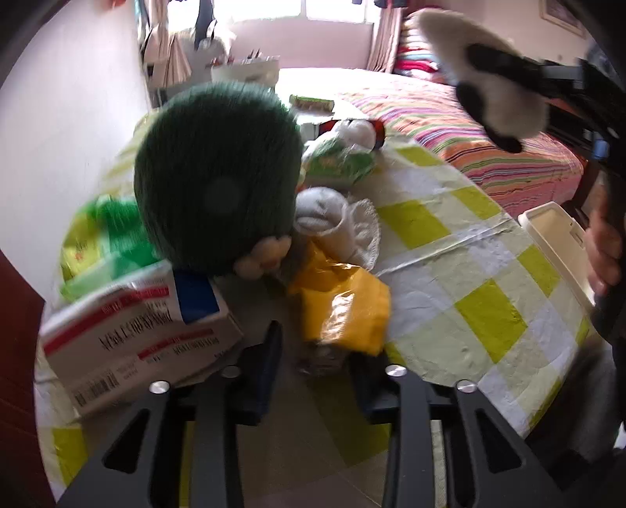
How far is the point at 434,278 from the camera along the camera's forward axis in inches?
6.40

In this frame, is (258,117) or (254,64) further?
(254,64)

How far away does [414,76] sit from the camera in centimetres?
184.7

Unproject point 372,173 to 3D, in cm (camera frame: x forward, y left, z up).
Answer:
(25.4, -6.8, 10.4)

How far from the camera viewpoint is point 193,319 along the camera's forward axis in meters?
0.104

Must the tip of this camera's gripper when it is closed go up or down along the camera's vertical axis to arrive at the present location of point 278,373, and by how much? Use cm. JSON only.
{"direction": "down", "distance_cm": 2.4}

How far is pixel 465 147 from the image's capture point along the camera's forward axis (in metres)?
0.358

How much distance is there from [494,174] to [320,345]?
0.586m

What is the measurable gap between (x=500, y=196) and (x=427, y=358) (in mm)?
613

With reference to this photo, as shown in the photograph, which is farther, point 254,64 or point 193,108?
point 254,64

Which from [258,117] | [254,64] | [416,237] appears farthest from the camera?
[254,64]

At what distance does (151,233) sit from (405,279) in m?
0.162

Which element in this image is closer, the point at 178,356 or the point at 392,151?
the point at 178,356

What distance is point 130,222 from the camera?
168mm

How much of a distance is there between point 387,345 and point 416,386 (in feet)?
0.215

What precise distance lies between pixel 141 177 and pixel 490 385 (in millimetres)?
229

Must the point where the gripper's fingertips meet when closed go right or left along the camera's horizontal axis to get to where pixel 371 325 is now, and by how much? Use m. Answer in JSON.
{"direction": "right", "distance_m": 0.024}

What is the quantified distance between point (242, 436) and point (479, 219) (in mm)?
278

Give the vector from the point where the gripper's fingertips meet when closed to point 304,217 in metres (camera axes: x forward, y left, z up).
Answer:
(0.012, 0.005, 0.064)

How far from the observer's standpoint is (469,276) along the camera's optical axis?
0.533ft

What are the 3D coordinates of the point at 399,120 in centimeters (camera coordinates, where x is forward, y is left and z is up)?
(43.6, -19.0, 31.9)

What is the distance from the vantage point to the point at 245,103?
0.289 ft

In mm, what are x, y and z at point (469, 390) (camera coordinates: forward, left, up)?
(62, -54, -43)

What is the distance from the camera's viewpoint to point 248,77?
1.690 ft

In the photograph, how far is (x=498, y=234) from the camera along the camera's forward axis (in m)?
0.196

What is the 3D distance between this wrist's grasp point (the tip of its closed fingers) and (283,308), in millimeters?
26

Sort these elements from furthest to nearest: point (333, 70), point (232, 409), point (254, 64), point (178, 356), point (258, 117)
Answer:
point (333, 70), point (254, 64), point (178, 356), point (258, 117), point (232, 409)
